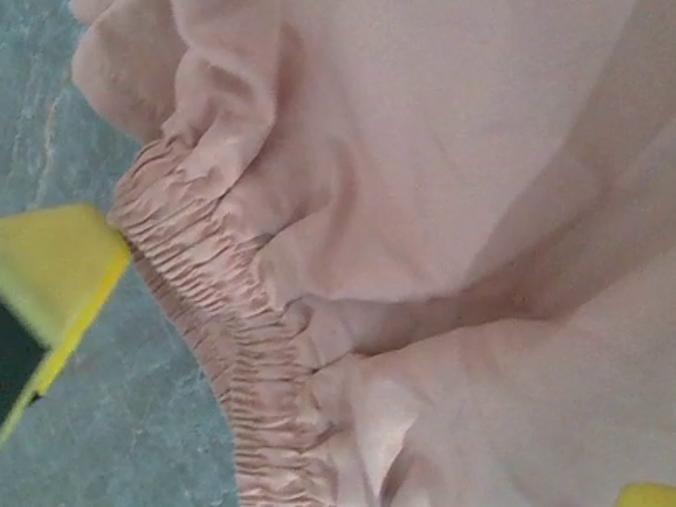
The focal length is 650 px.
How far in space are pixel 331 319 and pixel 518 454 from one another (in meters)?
0.07

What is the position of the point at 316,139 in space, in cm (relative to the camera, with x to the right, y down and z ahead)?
(-0.7, -3.4, 19.6)

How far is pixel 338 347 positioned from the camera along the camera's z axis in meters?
0.21

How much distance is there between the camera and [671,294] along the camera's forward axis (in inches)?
5.54

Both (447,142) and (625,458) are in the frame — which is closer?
(625,458)

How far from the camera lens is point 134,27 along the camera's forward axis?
22.9 centimetres

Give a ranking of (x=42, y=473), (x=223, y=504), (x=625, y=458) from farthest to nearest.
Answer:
1. (x=42, y=473)
2. (x=223, y=504)
3. (x=625, y=458)

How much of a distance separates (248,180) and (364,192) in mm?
39

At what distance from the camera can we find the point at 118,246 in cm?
17.2

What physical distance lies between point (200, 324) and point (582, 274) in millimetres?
134

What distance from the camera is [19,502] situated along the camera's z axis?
1.812 ft

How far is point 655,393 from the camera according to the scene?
0.462 ft

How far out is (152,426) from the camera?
14.51 inches

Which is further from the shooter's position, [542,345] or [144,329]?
[144,329]

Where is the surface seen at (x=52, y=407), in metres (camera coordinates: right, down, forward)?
(-0.211, 0.113, 0.456)

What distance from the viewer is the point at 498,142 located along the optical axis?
0.526ft

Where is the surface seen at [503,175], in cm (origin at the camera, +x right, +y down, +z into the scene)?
(4.0, -1.9, 16.1)

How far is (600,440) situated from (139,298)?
0.26 meters

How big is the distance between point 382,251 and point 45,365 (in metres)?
0.09

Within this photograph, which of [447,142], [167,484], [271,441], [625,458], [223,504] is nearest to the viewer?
[625,458]

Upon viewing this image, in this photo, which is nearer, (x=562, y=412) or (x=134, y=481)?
(x=562, y=412)

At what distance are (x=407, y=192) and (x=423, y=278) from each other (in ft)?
0.08

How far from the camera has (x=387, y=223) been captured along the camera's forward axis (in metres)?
0.18
